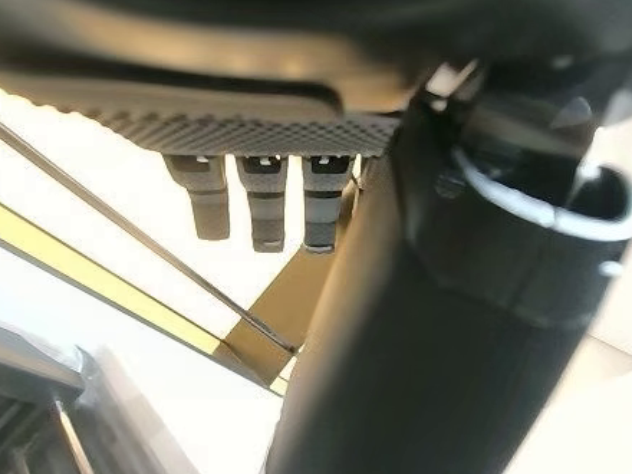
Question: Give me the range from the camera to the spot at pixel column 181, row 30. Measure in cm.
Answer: 4.9 centimeters.

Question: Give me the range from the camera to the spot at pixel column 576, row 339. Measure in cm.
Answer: 6.0 centimeters.

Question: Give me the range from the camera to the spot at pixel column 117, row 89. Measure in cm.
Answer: 5.7 centimeters.

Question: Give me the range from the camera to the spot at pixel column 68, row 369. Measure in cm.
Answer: 27.7 centimeters.

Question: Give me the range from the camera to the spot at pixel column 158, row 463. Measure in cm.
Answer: 24.6 centimeters.

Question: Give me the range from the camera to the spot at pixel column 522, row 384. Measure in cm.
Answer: 6.1 centimeters.

